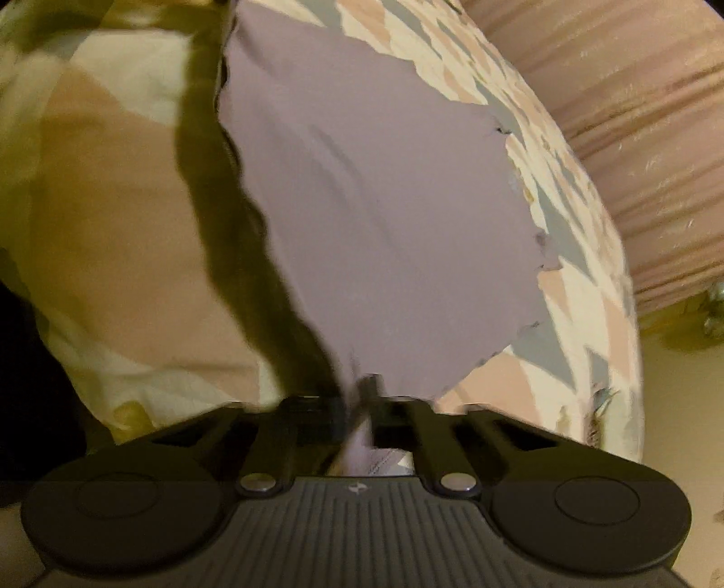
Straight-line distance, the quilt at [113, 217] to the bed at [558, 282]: 19.6 in.
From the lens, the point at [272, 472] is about 2.3 in away.
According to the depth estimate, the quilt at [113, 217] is 4.5 in from the camera.
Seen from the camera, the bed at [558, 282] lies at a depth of 16.6 in.
